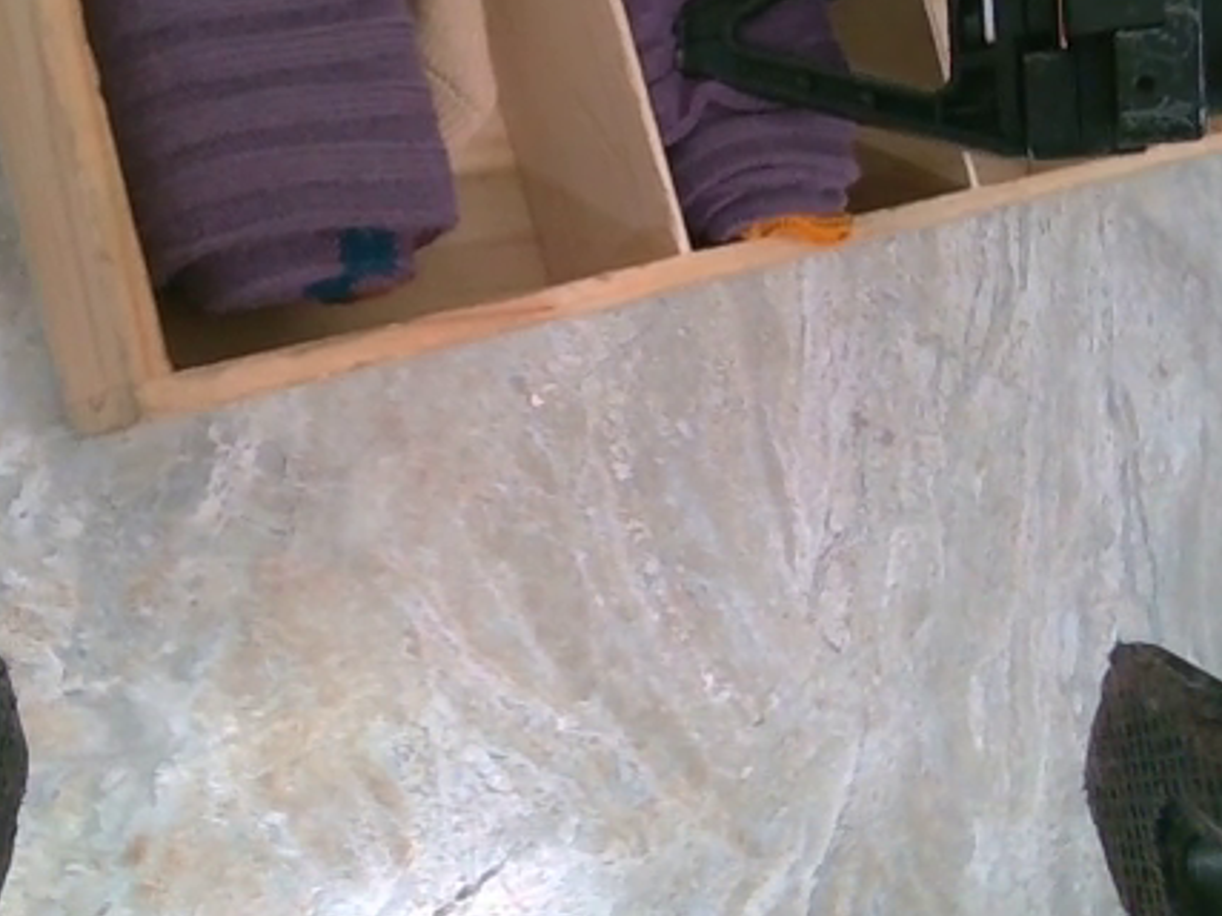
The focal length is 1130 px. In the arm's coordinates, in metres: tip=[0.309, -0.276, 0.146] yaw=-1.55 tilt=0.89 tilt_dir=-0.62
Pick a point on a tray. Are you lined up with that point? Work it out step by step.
Tray: pixel (15, 61)
Spot straight below the gripper: (109, 628)
Error right in the image ≈ -0.029 m
Error up in the image ≈ 0.093 m
Image right, in the arm's axes = (cos(yaw), sin(yaw)) = (cos(-1.55), sin(-1.55)) = (0.021, -1.000)
Image up, in the arm's axes = (-sin(yaw), cos(yaw)) = (1.000, 0.021)
Move = error right · image right + error up · image up = -0.029 · (0.021, -1.000) + 0.093 · (1.000, 0.021) = (0.092, 0.031) m
Goal = tip + move = (0.309, -0.276) + (0.092, 0.031) = (0.401, -0.245) m
Length of the move = √(0.092² + 0.031²) = 0.097 m
Lined up (within 0.02 m)? 0.097 ≥ 0.02, so no
